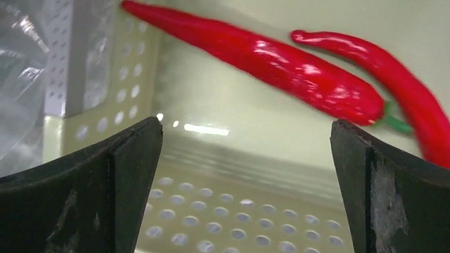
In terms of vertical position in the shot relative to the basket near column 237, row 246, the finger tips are further up.
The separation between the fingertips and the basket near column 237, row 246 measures 0.08 metres.
